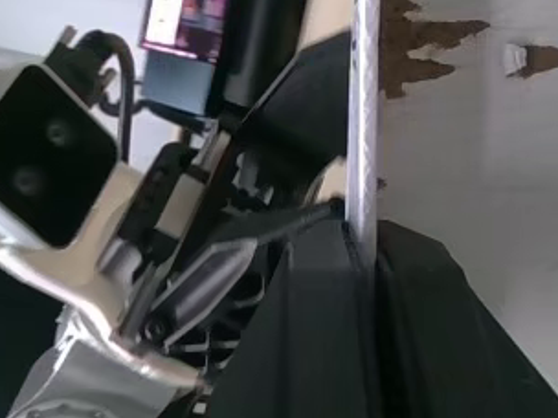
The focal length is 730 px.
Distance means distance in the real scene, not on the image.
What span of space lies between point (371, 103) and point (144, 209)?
0.128m

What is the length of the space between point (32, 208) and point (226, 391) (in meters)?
0.138

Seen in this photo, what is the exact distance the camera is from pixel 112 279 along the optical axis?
0.207m

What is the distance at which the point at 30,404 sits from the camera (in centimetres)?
28.0

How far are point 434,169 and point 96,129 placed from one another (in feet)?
0.386

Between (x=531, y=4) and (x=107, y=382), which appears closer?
(x=531, y=4)

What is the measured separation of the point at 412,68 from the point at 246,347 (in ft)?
0.187

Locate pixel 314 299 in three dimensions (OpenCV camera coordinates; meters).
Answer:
(0.004, 0.009, 0.073)

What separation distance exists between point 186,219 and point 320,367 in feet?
0.466

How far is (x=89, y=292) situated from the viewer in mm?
206

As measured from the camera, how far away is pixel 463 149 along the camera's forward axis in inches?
4.47

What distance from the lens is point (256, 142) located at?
213mm

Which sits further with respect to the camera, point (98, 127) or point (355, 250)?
point (98, 127)

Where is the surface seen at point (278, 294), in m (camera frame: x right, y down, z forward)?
(0.000, 0.009, 0.077)

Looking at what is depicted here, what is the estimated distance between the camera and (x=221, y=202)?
20.8 centimetres

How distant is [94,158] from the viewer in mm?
202

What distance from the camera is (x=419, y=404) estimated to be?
6.4 centimetres

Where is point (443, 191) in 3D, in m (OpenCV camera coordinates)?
(0.026, -0.003, 0.115)

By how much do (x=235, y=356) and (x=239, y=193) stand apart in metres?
0.143

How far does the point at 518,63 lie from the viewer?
110 mm
